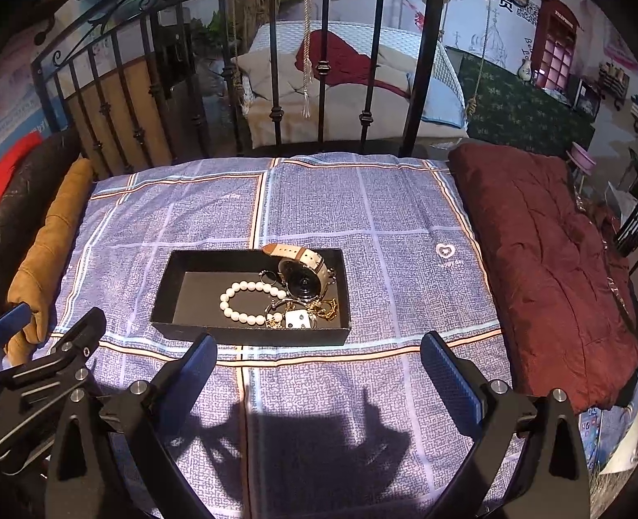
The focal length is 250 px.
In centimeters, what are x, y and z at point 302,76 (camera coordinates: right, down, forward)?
(-8.4, -98.1, 109.9)

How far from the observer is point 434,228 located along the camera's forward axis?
1.114 feet

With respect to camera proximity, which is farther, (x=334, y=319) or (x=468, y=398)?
(x=334, y=319)

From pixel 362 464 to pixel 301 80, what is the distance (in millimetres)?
1474

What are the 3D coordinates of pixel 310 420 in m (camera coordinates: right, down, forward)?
(-0.007, 0.145, 0.195)

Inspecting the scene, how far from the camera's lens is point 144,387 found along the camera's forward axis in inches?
2.36

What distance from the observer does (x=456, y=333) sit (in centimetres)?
24.8

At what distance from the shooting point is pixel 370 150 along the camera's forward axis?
3.467ft

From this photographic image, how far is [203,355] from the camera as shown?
9.5cm

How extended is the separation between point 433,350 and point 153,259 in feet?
1.14

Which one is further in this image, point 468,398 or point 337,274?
point 337,274

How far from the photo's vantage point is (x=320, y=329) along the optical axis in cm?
21.6

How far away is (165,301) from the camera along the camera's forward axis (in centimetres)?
23.9

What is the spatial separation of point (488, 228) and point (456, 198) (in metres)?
0.10

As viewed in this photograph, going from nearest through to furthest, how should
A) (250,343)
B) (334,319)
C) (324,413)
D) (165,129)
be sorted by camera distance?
(324,413), (250,343), (334,319), (165,129)

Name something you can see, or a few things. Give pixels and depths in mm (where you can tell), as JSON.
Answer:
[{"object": "dark red quilt", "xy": [540, 258]}, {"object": "watch", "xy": [303, 275]}, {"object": "white pearl bracelet", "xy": [244, 301]}, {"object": "blue checked bedspread", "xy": [400, 209], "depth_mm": 370}, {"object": "black tray", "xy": [252, 335], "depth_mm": 223}]

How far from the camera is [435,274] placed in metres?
0.30

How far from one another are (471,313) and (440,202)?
0.19 meters
